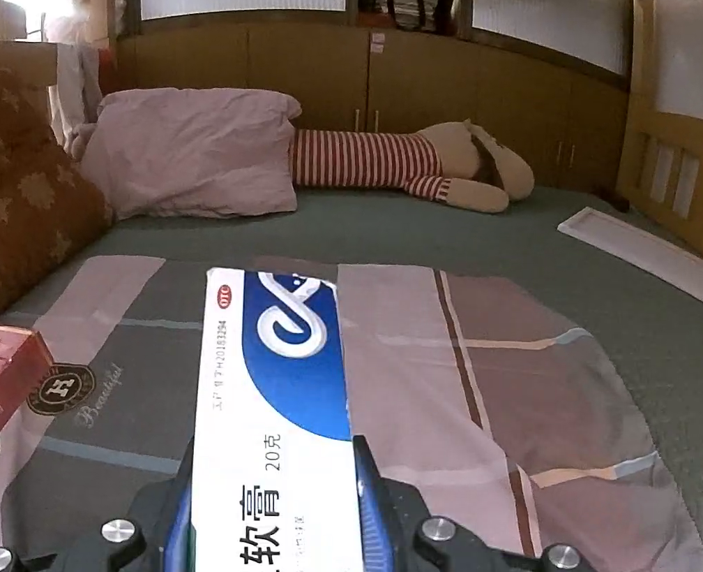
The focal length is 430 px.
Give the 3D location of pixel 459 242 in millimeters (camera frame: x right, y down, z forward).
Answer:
(210, -86, 813)

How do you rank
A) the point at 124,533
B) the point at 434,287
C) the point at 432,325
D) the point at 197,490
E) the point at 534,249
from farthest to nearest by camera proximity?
the point at 534,249 > the point at 434,287 > the point at 432,325 > the point at 197,490 > the point at 124,533

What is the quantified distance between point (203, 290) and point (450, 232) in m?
0.509

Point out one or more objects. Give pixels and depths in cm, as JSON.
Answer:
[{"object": "white carton", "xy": [280, 502], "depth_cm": 8.7}]

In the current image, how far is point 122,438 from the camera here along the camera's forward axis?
316 mm

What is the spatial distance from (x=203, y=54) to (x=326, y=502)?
1.443 meters

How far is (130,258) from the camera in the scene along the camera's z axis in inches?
24.91

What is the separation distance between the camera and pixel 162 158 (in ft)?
2.720

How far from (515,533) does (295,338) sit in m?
0.273

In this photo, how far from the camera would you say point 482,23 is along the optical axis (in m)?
1.256

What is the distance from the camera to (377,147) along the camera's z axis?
3.511 ft

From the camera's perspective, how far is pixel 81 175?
677 mm

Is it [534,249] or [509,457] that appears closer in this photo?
[509,457]

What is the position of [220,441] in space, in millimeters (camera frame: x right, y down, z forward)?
(-30, 36, 93)

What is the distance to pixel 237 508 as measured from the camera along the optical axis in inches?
3.27

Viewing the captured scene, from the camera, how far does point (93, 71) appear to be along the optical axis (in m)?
0.982

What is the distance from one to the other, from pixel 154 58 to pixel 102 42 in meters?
0.191

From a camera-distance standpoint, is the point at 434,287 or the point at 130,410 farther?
the point at 434,287
